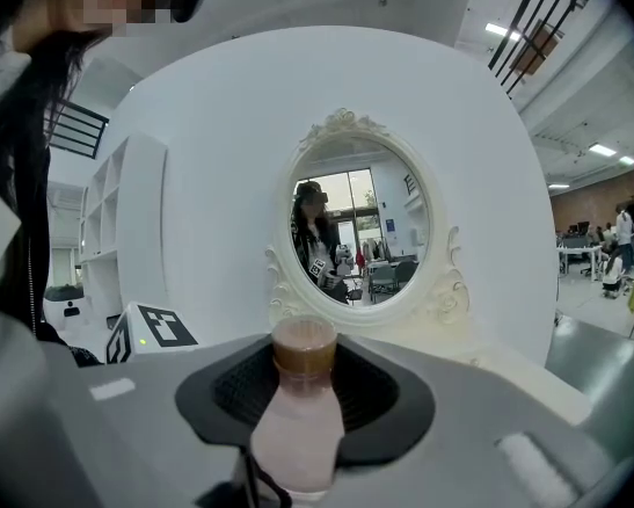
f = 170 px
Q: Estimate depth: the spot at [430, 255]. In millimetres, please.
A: 474 millimetres
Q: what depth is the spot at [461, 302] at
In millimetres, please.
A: 450 millimetres
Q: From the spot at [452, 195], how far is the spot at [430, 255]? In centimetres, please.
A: 20.1 centimetres
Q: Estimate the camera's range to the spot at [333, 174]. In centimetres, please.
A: 56.5 centimetres
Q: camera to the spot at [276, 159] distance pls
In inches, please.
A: 23.1 inches
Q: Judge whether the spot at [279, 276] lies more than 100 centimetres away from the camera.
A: No
